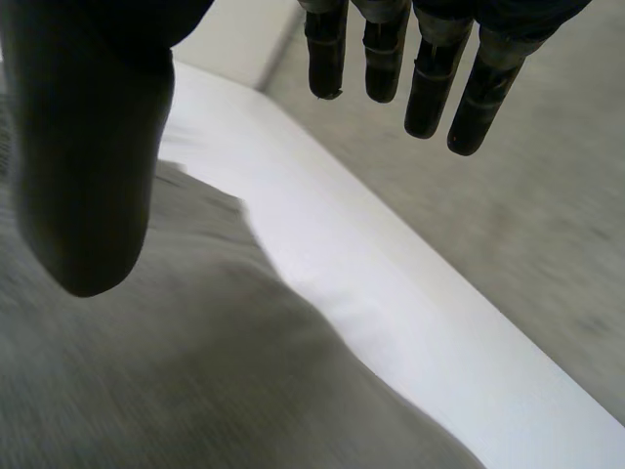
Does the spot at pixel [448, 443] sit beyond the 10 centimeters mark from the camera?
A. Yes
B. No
A
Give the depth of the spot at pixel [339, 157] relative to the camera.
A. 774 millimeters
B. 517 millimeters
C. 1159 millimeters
A
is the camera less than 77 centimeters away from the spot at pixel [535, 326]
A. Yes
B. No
A
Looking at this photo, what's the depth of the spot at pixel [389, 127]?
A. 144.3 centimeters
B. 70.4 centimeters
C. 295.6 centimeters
B
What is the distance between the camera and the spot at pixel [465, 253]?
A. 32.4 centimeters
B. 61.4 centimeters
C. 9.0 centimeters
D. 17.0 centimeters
B
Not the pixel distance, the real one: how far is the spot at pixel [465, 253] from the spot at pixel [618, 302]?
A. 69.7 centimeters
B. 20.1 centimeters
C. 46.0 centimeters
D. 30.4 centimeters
B
